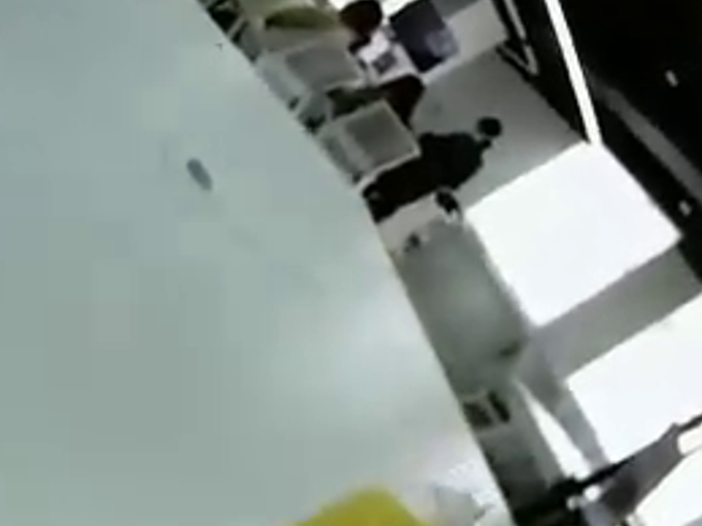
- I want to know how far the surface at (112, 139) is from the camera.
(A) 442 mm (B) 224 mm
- (A) 442 mm
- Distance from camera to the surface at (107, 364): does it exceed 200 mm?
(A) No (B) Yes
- (B) Yes
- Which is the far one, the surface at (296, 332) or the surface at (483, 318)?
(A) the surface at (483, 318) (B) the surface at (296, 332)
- (A) the surface at (483, 318)
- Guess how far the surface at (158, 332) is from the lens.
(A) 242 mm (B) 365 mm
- (B) 365 mm
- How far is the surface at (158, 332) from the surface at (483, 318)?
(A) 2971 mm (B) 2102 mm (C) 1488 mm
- (C) 1488 mm
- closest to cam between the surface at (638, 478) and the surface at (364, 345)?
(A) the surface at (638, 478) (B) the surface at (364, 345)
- (B) the surface at (364, 345)
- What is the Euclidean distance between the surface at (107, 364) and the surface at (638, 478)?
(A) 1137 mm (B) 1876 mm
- (A) 1137 mm
